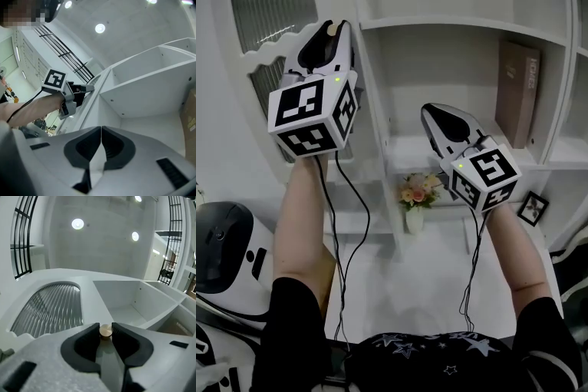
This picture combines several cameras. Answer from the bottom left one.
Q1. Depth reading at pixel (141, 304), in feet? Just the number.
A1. 1.6

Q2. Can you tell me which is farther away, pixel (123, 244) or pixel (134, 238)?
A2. pixel (123, 244)

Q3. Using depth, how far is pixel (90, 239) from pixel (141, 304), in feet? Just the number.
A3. 14.7

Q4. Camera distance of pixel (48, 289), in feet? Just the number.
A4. 0.8

